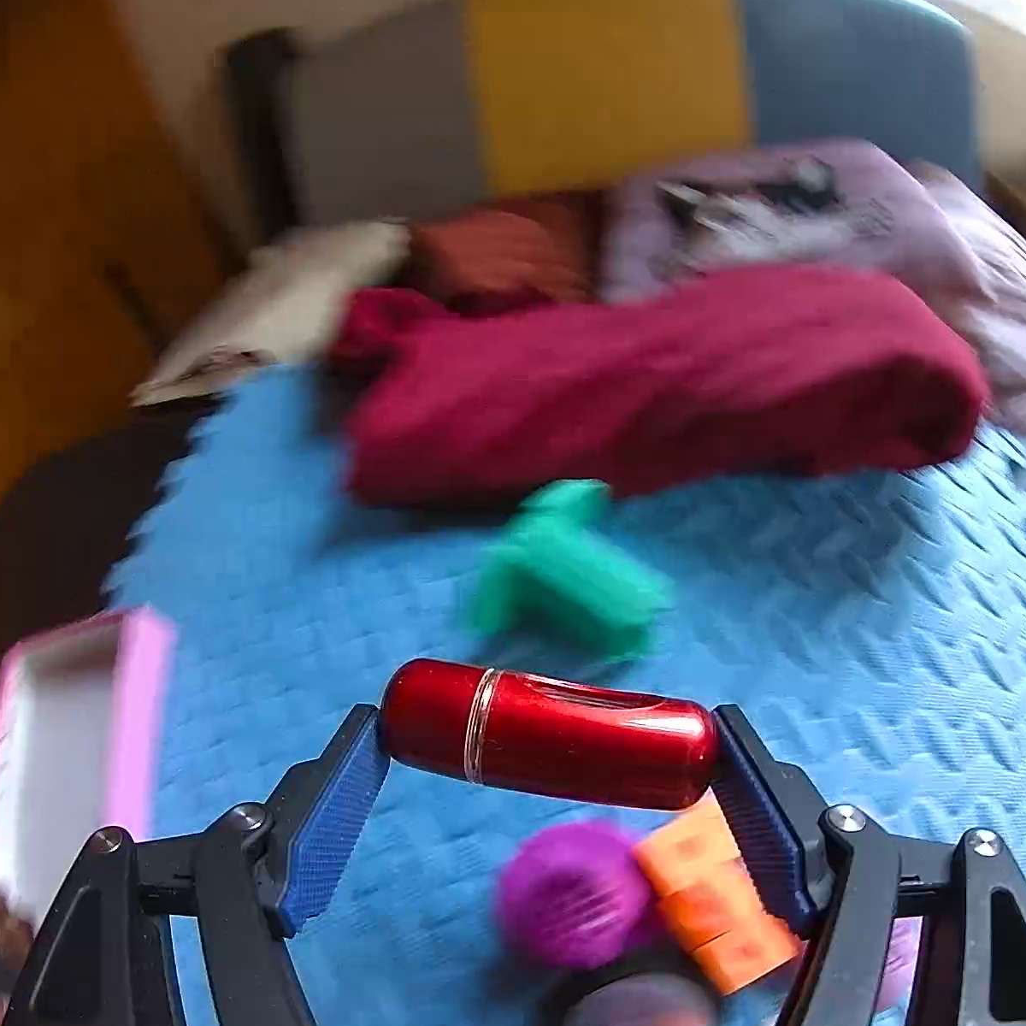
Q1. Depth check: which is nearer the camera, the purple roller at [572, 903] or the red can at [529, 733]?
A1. The red can.

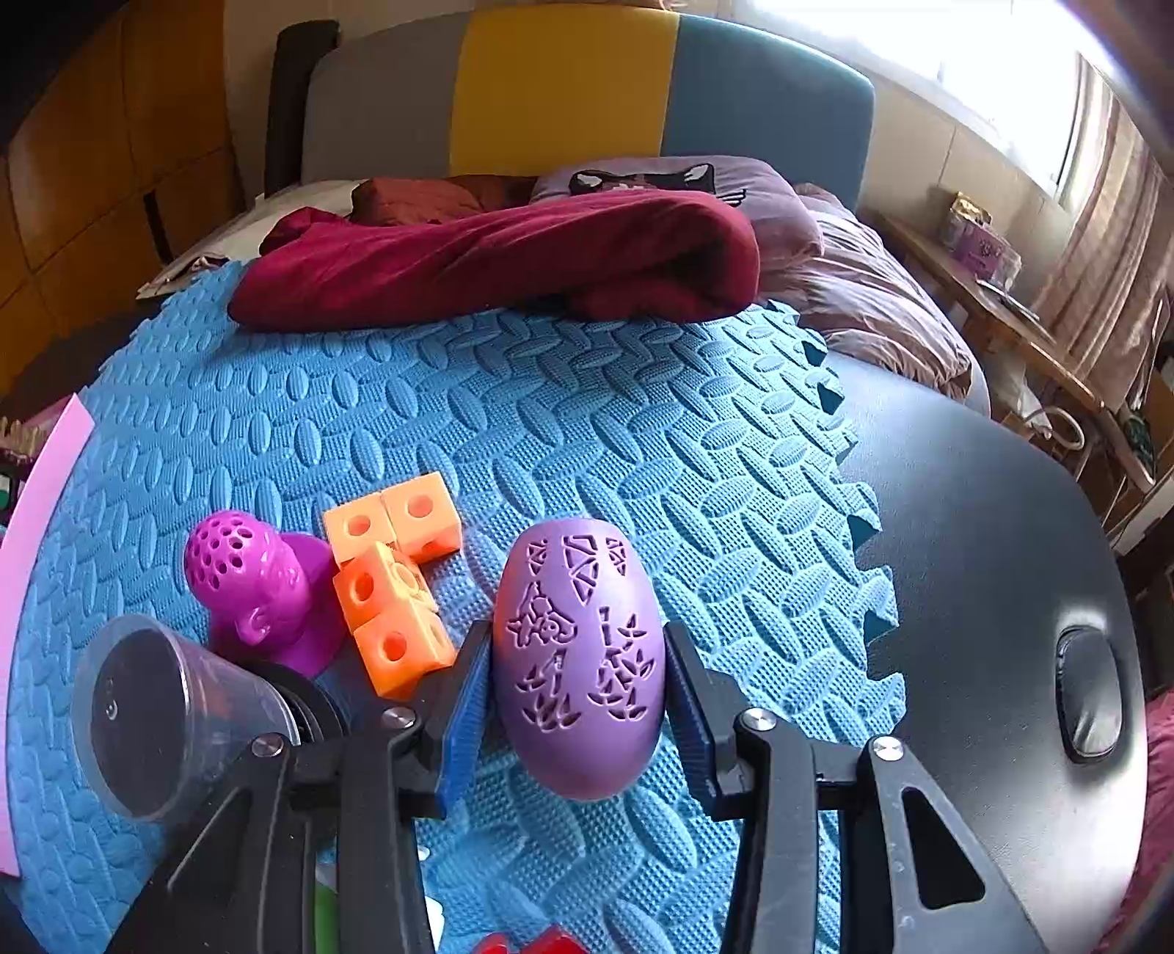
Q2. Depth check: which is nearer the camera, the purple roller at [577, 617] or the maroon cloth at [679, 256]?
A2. The purple roller.

